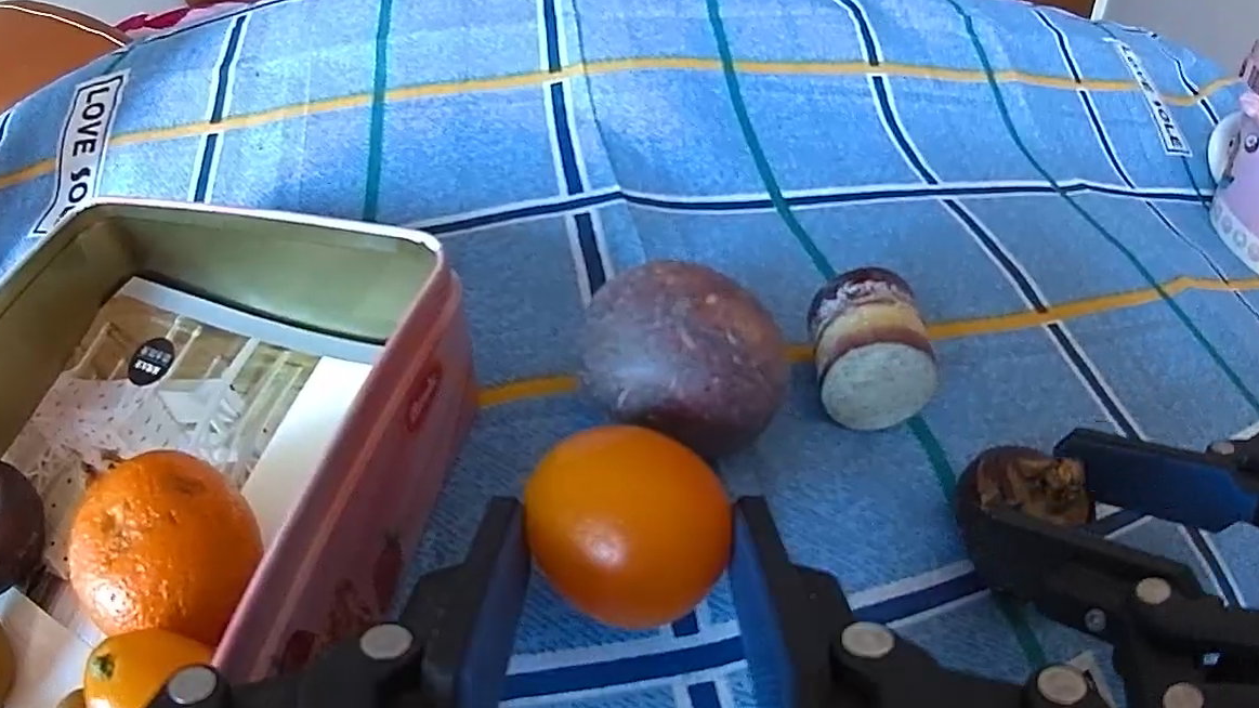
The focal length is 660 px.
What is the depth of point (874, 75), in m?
0.286
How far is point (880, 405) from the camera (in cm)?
16.2
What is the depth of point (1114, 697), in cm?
10.9
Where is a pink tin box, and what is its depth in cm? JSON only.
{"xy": [335, 563], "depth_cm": 10.4}
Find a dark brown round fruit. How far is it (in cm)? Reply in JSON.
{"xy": [684, 357], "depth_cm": 13.4}
